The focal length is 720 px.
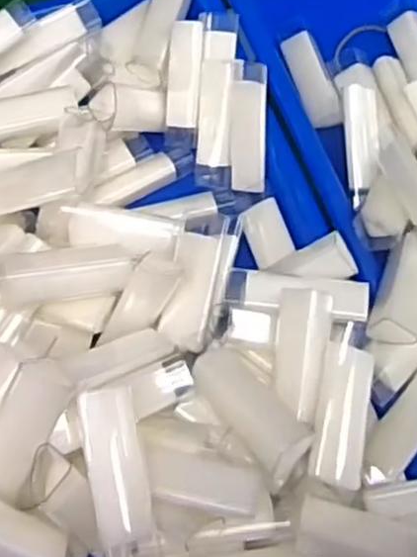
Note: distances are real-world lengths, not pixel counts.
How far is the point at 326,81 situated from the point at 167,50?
0.296 ft

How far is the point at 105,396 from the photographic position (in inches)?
11.12

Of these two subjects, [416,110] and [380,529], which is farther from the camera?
[416,110]

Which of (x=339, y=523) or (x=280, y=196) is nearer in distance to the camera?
(x=339, y=523)

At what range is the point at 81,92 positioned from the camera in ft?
1.17

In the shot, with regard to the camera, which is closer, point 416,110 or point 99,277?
point 99,277

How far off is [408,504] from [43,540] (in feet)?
0.48

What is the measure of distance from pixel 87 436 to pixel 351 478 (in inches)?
4.22

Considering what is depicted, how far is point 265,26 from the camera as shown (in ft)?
1.28

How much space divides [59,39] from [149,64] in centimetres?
5.5

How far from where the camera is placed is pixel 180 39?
35.9cm

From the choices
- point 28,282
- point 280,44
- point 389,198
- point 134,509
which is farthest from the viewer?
point 280,44

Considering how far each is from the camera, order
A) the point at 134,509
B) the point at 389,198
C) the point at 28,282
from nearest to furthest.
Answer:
the point at 134,509 < the point at 28,282 < the point at 389,198

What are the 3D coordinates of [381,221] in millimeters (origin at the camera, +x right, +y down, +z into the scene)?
(83, -29, 347)

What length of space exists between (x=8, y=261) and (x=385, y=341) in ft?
0.54

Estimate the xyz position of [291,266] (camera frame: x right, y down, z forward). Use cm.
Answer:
(4.0, -0.7, 35.2)

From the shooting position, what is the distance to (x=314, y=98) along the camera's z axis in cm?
38.7

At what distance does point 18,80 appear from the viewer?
14.43 inches

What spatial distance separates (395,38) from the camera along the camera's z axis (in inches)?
15.93

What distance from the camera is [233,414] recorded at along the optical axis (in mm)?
305

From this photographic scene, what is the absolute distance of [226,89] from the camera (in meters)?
0.36

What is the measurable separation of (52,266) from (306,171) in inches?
5.34

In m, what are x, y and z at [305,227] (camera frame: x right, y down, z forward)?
(0.048, -0.026, 0.355)
